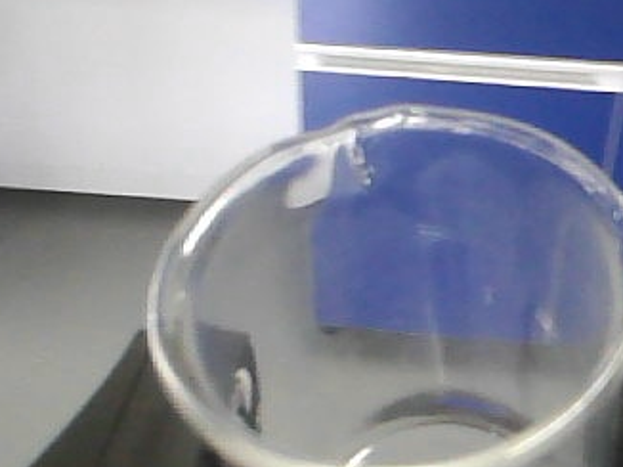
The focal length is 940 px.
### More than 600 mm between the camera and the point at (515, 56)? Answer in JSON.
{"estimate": true}

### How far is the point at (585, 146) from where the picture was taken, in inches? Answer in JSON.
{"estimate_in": 45.2}

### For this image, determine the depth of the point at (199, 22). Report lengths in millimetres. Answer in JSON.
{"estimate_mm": 1502}

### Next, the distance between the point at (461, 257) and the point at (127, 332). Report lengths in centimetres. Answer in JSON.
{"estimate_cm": 141.8}

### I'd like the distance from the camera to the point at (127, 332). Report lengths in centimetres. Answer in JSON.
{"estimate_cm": 150.6}

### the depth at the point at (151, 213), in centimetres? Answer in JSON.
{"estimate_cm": 173.2}

